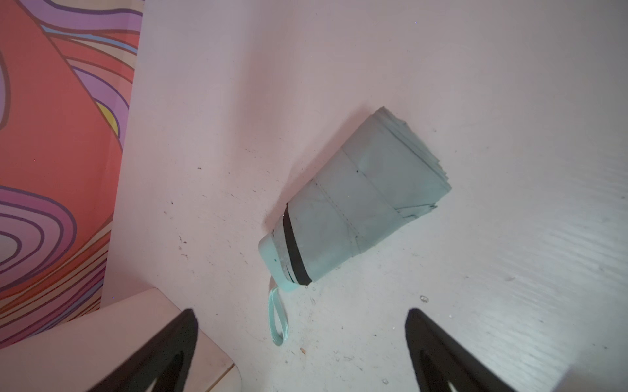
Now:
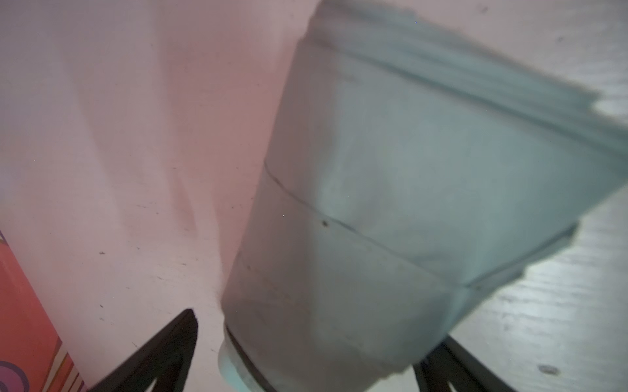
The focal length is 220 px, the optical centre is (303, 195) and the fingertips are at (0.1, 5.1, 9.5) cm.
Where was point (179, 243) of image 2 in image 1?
[259, 178]
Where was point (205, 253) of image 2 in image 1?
[272, 188]
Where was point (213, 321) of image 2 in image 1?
[254, 233]
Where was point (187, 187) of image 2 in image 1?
[281, 150]
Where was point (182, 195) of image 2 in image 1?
[276, 152]
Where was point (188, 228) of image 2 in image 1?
[270, 171]
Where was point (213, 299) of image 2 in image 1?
[261, 217]
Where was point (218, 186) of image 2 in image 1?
[300, 155]
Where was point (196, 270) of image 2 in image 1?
[260, 197]
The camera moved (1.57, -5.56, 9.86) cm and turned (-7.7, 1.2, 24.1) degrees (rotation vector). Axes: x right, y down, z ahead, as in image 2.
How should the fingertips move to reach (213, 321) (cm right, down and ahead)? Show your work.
Same point in image 1: (254, 233)
Lens distortion: small
Without the rotation = (254, 233) rotated by (7.7, -1.2, -24.1) degrees = (264, 221)
Disparity in y = 221 - 321 = -100 px
Pixels from centre = 221 - 195 = 26 px
Depth = (focal length * move down - pixels from centre * move ahead) / disparity = (220 * (-5.56) - 26 * 9.86) / (-100) = (-1223.2 - 256.36) / (-100) = -1479.56 / (-100) = 14.8 cm
Right of the camera: about -6.0 cm
Down from the camera: about 7.9 cm
Offset = (right, down, depth) - fingertips = (-6.0, 7.9, 14.8) - (0.1, 5.1, 9.5) = (-6.1, 2.8, 5.3) cm
Would the fingertips close on that exact spot? no
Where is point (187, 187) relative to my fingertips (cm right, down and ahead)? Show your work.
Same point in image 1: (281, 150)
Lens distortion: small
Without the rotation = (281, 150) rotated by (7.7, -1.2, -24.1) degrees = (252, 133)
Disparity in x = 252 - 187 = 65 px
Pixels from centre = 252 - 303 = -51 px
Depth = (focal length * move right - pixels from centre * move ahead) / disparity = (220 * 1.57 - (-51) * 9.86) / 65 = (345.4 - (-502.86)) / 65 = 848.26 / 65 = 13.1 cm
Right of the camera = (x - centre x) * depth / focal length = (187 - 303) * 13.1 / 220 = -6.9 cm
Down from the camera = (y - centre y) * depth / focal length = (187 - 195) * 13.1 / 220 = -0.5 cm
Offset = (right, down, depth) - fingertips = (-6.9, -0.5, 13.1) - (0.1, 5.1, 9.5) = (-7.0, -5.6, 3.6) cm
Would the fingertips close on that exact spot? no
